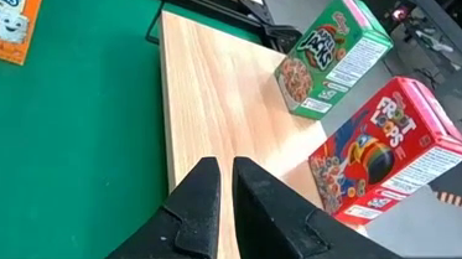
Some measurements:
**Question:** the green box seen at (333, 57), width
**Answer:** Around 8.2 centimetres

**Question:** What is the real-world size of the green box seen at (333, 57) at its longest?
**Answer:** Around 12.5 centimetres

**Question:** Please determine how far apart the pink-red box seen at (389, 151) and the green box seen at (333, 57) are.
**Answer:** Around 12.1 centimetres

